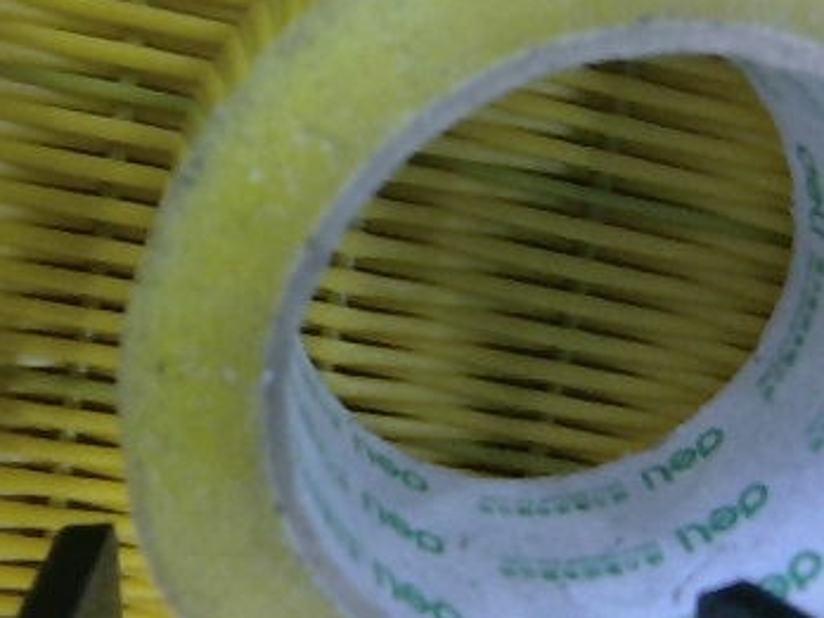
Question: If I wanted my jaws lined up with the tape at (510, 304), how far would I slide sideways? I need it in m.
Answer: Right by 0.017 metres.

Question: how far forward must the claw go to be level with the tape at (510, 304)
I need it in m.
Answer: 0.015 metres.

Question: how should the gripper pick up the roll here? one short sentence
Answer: Put one finger inside the hole and one outside, then pinch the ring wall gently.

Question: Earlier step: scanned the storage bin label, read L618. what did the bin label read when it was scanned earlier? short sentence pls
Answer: The bin label read L618.

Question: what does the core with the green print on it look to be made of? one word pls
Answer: Cardboard

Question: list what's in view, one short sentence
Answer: A roll of clear yellowish tape on a yellow woven surface, with two dark gripper tips at the bottom edge.

